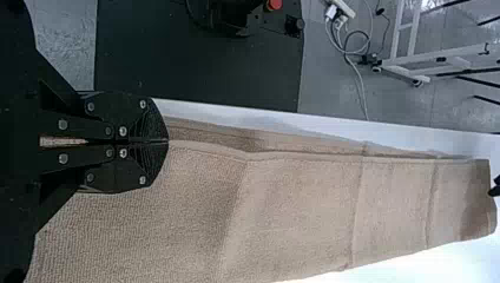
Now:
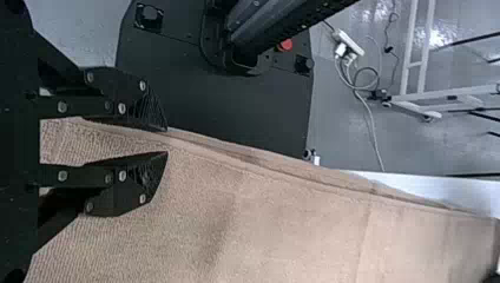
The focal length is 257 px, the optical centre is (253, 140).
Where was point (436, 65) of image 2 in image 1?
[427, 27]
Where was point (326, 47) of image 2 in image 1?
[316, 10]
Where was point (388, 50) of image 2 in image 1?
[379, 12]
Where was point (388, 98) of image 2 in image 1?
[378, 62]
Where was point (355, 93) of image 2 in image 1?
[346, 58]
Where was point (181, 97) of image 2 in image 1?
[169, 61]
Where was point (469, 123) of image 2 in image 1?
[456, 87]
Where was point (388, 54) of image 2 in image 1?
[379, 17]
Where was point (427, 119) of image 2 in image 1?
[416, 84]
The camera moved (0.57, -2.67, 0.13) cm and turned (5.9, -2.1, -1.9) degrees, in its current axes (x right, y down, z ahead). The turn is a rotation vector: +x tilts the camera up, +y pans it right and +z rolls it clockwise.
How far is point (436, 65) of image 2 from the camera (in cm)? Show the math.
In image 1: (427, 27)
Lens distortion: small
Corrected for the turn = (427, 27) rotated by (-5.9, 2.1, 1.9) degrees = (437, 61)
Parallax in y = 61 - 65 = -4 px, too small to triangulate
Depth by eye: about 178.8 cm
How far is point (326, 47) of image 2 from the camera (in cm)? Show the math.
In image 1: (316, 10)
Lens distortion: small
Corrected for the turn = (316, 10) rotated by (-5.9, 2.1, 1.9) degrees = (327, 43)
Parallax in y = 43 - 47 = -4 px, too small to triangulate
Depth by eye: about 131.2 cm
